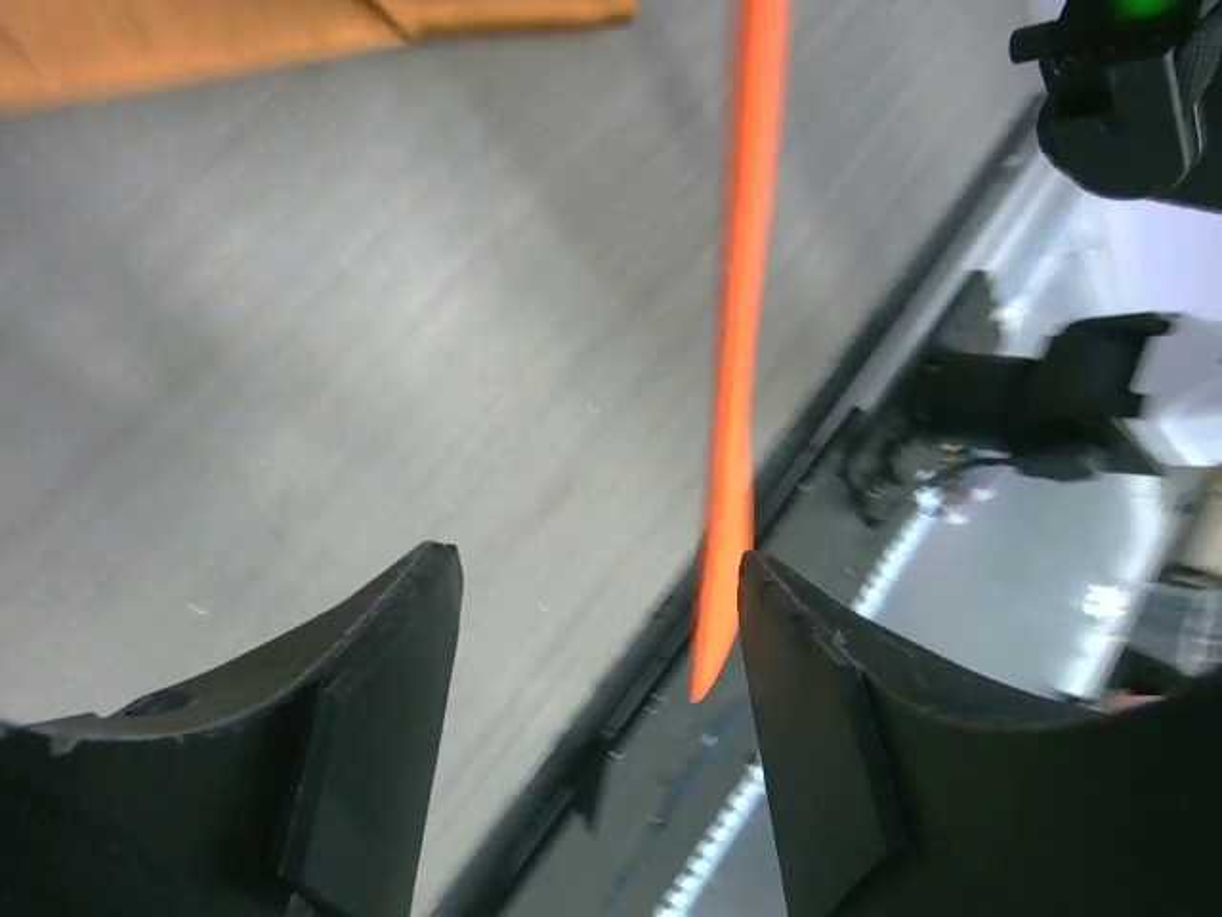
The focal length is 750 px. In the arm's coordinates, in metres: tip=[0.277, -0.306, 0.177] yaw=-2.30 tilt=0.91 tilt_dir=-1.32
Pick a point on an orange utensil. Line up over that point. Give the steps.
Orange utensil: pixel (766, 109)
Going straight down, the gripper lands at: (346, 454)
Gap right in the image ≈ 0.220 m
Gap up in the image ≈ 0.159 m
Image right, in the arm's axes = (cos(yaw), sin(yaw)) = (cos(-2.30), sin(-2.30)) = (-0.666, -0.746)
Image up, in the arm's axes = (-sin(yaw), cos(yaw)) = (0.746, -0.666)
Move = gap right × image right + gap up × image up = 0.220 × (-0.666, -0.746) + 0.159 × (0.746, -0.666) = (-0.028, -0.270) m
Goal = tip + move = (0.277, -0.306) + (-0.028, -0.270) = (0.249, -0.576) m
Distance to move = √((-0.028)² + (-0.270)²) = 0.271 m
Lined up before the move (within 0.02 m)? 0.271 ≥ 0.02, so no
